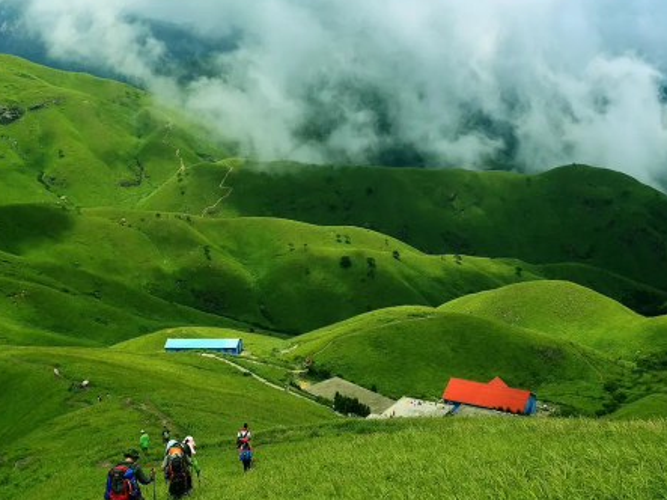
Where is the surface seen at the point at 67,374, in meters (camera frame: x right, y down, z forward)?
(-29.51, 13.85, 73.89)

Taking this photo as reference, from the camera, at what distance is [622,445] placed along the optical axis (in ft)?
62.8

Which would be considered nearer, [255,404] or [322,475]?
[322,475]

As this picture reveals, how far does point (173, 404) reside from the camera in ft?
208

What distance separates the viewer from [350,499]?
19.2m

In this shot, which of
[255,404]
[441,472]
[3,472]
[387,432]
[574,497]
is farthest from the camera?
[255,404]

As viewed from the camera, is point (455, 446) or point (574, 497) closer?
point (574, 497)

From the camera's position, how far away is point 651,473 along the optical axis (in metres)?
14.5

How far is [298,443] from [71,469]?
17788 millimetres

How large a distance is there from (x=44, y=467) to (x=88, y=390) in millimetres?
20103

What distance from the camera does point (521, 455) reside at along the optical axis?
68.4ft

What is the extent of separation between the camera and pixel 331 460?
28540 mm

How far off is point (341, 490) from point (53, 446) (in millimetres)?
41865

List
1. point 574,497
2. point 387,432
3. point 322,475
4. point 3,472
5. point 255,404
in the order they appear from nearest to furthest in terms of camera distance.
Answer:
point 574,497 → point 322,475 → point 387,432 → point 3,472 → point 255,404

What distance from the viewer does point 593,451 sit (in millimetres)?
18245

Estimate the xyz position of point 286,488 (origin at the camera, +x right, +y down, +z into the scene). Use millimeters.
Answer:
(-1698, 8787, 24025)

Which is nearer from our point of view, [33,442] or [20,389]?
[33,442]

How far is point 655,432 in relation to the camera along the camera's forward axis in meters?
20.6

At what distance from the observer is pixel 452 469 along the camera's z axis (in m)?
20.5

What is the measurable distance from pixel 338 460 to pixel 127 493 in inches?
334

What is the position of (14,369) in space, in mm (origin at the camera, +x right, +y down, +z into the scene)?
(-36245, 13684, 76035)

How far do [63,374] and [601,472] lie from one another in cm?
6937

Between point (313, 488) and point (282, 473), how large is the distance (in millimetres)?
6180
